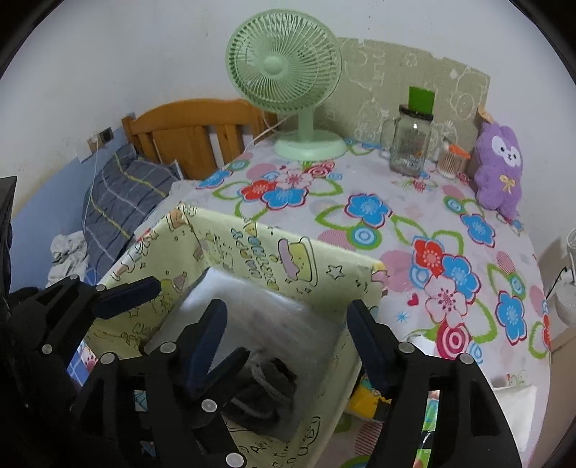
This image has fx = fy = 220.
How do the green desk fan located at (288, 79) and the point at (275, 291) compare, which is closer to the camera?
The point at (275, 291)
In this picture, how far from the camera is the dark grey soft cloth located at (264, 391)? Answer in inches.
Approx. 5.3 in
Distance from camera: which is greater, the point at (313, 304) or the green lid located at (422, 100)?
The green lid located at (422, 100)
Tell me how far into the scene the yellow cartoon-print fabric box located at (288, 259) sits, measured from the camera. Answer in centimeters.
Approx. 17.3 cm
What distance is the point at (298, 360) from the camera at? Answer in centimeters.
Approx. 18.1 cm
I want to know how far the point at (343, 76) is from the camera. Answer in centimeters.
Approx. 41.5 cm
